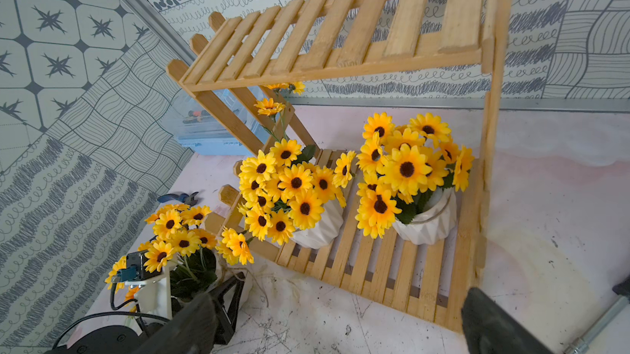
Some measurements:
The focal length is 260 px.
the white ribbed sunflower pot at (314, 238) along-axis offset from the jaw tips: 0.218 m
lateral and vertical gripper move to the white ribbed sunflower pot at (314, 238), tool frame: left: 0.032 m, then down: 0.169 m
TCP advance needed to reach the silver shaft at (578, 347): 0.082 m
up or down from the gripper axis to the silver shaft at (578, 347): down
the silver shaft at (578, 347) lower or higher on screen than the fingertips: lower
